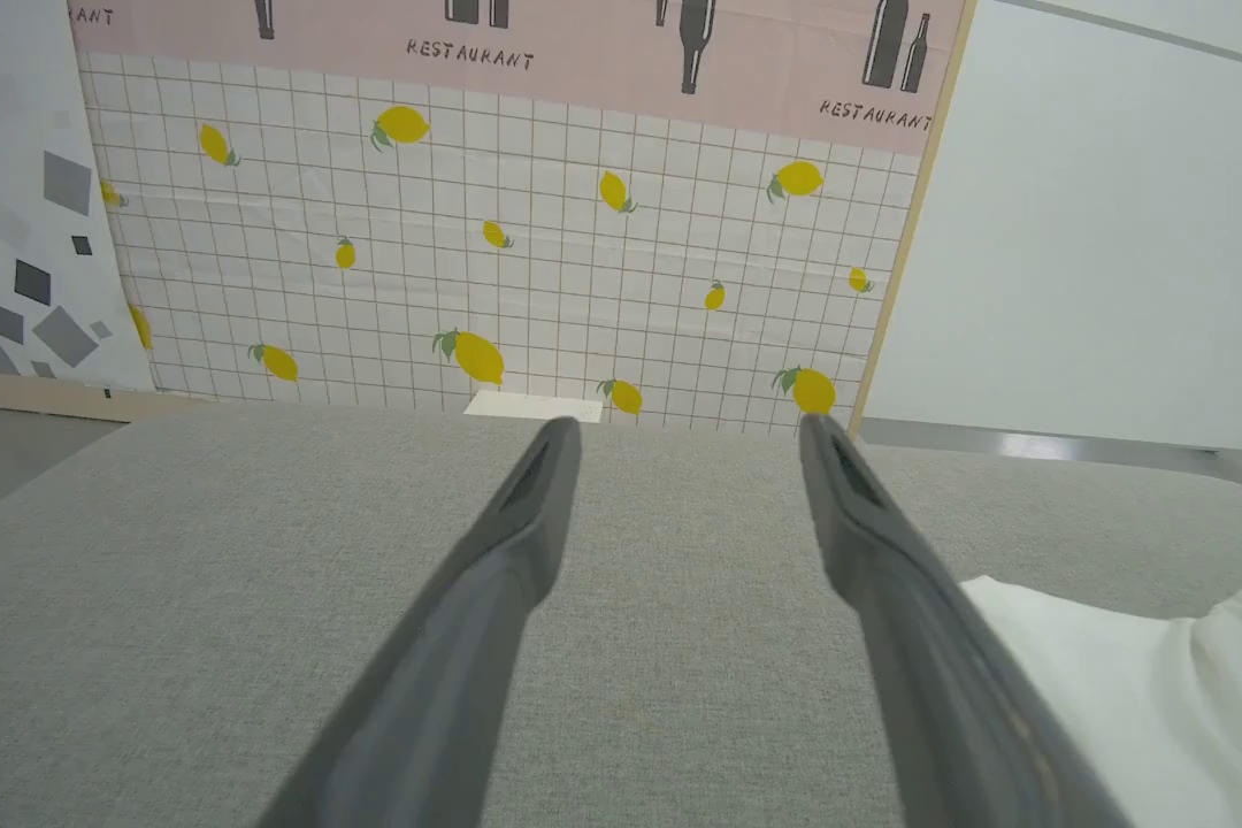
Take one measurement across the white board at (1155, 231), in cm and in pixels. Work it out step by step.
Physical size ≈ 76.9 cm
Edge pixels: (1097, 436), (1206, 54)
Size in pixels = √((1206 − 1097)² + (436 − 54)²) = 397 px
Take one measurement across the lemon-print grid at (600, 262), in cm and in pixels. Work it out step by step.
Physical size ≈ 126.5 cm
Edge pixels: (114, 222), (884, 286)
Size in pixels = √((884 − 114)² + (286 − 222)²) = 773 px
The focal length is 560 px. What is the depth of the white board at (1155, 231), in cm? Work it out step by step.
Depth = focal length × physical size ÷ size in pixels = 560 × 76.9 ÷ 397 = 108.5 cm
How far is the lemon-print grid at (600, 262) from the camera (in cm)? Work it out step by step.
Depth = focal length × physical size ÷ size in pixels = 560 × 126.5 ÷ 773 = 91.6 cm
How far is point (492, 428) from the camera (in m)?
0.468
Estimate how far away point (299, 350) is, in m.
0.972
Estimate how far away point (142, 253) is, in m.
0.887
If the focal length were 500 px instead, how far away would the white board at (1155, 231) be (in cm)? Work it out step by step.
Depth = focal length × physical size ÷ size in pixels = 500 × 76.9 ÷ 397 = 96.9 cm
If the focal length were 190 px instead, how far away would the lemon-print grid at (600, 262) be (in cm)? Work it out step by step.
Depth = focal length × physical size ÷ size in pixels = 190 × 126.5 ÷ 773 = 31.1 cm
